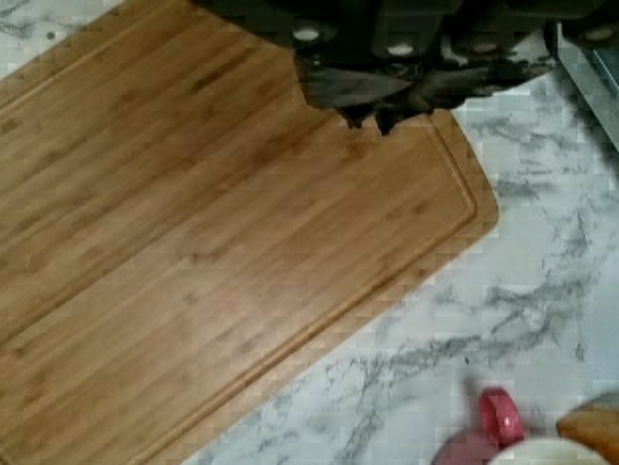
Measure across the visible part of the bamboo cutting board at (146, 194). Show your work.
Real size ≈ 29.7 cm
Endpoints: (52, 50), (275, 389)
Size in the image = √((275 - 52)² + (389 - 50)²) = 406 px
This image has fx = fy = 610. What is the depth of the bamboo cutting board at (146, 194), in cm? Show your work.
Distance = focal length · real size / size in the image = 610 · 29.7 / 406 = 44.6 cm
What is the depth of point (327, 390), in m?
0.446
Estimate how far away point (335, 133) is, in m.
0.454
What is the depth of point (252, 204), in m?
0.444
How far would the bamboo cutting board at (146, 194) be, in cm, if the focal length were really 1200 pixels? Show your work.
Distance = focal length · real size / size in the image = 1200 · 29.7 / 406 = 87.8 cm
